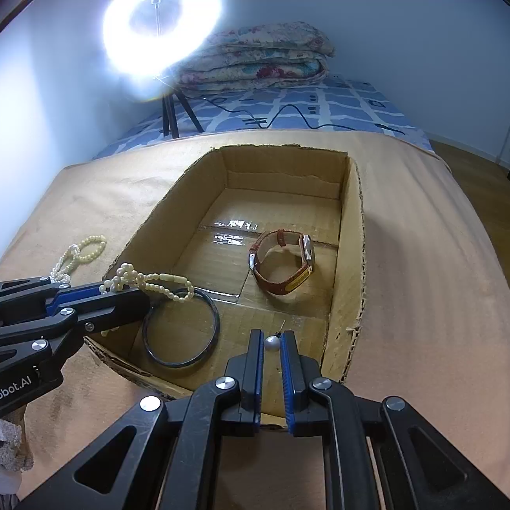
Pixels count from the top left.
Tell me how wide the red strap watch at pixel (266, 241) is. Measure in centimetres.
Close to 5.6 centimetres.

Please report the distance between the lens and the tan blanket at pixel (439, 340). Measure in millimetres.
The depth is 165 millimetres.

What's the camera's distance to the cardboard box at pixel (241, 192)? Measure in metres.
I'd say 0.299 metres.

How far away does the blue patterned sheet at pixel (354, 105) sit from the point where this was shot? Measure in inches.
Somewhere near 24.2 inches.

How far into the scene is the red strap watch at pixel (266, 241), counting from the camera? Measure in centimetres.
Maybe 22.4 centimetres.

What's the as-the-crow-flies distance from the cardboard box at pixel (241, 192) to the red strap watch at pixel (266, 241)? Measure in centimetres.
11.1 centimetres or so.

